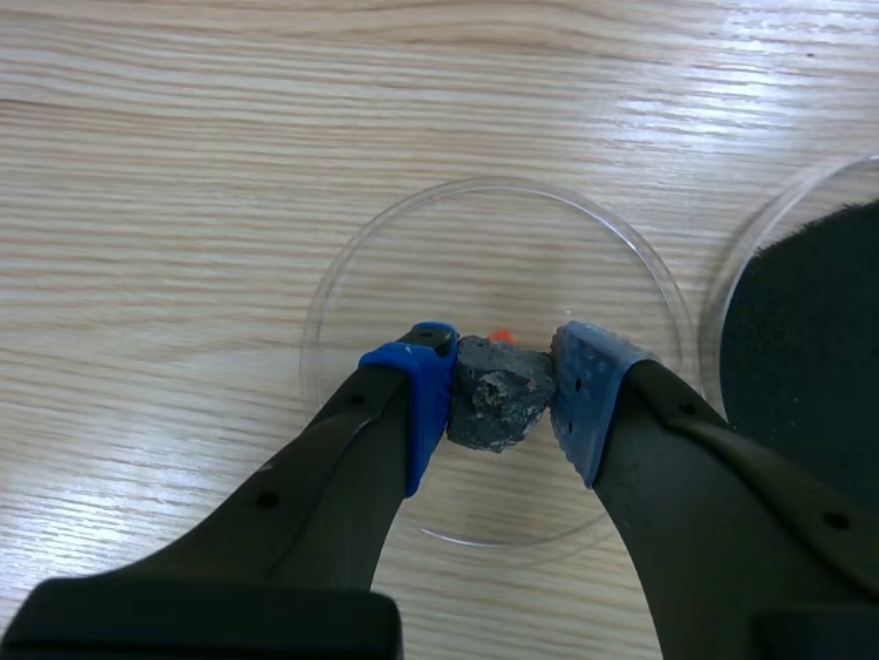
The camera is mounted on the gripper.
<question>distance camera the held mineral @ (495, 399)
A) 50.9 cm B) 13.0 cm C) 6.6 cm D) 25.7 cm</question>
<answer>B</answer>
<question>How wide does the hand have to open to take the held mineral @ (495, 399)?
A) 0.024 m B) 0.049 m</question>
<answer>A</answer>
